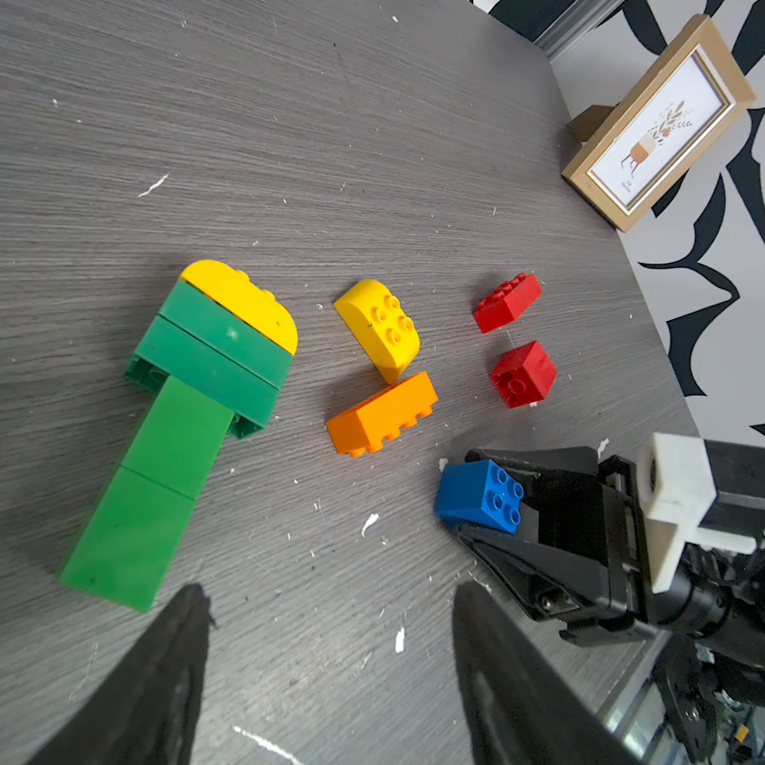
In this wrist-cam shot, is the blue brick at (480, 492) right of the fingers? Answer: yes
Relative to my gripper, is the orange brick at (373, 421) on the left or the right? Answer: right
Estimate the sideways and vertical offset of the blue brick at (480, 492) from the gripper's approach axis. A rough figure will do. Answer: 9 centimetres to the right, 9 centimetres down
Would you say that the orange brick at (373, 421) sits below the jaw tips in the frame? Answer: no
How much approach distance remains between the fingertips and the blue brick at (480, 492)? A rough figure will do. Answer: approximately 13 centimetres
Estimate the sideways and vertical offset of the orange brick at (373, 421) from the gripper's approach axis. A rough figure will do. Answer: 3 centimetres to the right, 4 centimetres down
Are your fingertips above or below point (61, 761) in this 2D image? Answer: above
